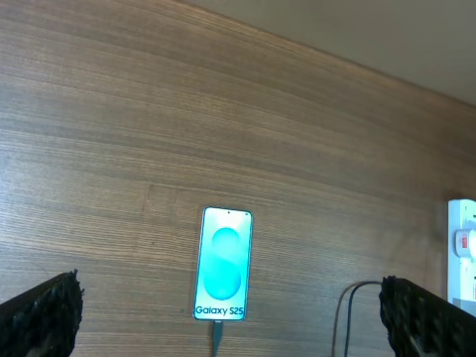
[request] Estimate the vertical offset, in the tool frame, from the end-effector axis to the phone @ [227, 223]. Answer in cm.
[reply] Down: 17.7 centimetres.
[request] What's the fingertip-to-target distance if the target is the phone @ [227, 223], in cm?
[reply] Roughly 34.8 centimetres.
